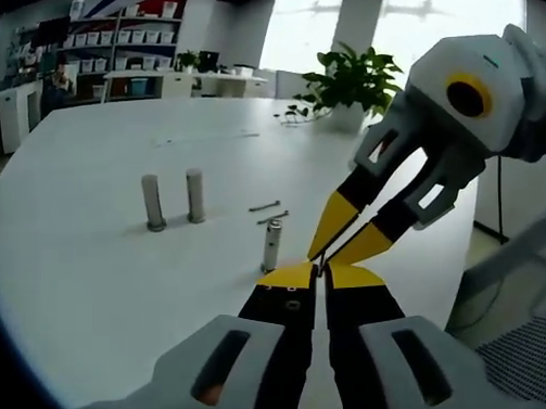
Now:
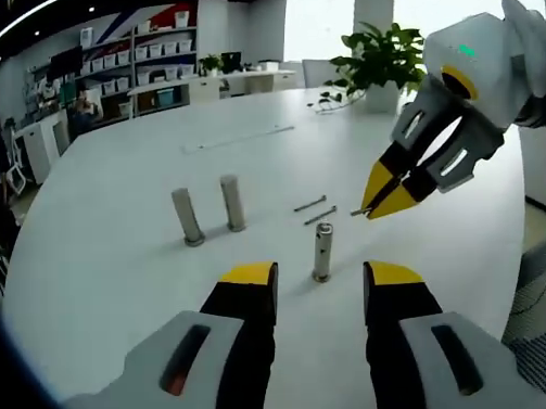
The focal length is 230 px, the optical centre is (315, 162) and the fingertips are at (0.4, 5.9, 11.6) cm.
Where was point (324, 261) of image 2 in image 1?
[272, 255]
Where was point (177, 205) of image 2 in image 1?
[145, 190]
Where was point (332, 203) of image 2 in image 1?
[285, 208]
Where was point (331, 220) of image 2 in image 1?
[282, 220]
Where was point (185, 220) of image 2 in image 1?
[150, 206]
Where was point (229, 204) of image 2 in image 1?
[192, 196]
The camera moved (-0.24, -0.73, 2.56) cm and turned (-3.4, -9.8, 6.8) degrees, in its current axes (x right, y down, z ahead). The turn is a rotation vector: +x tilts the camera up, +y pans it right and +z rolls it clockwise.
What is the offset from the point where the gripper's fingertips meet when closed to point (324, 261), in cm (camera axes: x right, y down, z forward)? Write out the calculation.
Same point in image 1: (272, 255)
Lens distortion: too large to triangulate
Estimated depth: about 18.2 cm
Right of the camera: about 0.8 cm
Down from the camera: about 8.3 cm
From the fingertips = (right, down, depth) - fingertips = (0.8, 8.3, 18.2) - (0.4, 5.9, 11.6) = (0.4, 2.4, 6.6) cm
Between the fingers? no
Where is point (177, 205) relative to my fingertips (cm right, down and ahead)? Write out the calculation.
Same point in image 1: (145, 190)
Lens distortion: too large to triangulate
Estimated depth: about 19.7 cm
Right of the camera: about -13.7 cm
Down from the camera: about 4.3 cm
From the fingertips = (right, down, depth) - fingertips = (-13.7, 4.3, 19.7) - (0.4, 5.9, 11.6) = (-14.1, -1.6, 8.1) cm
Between the fingers? no
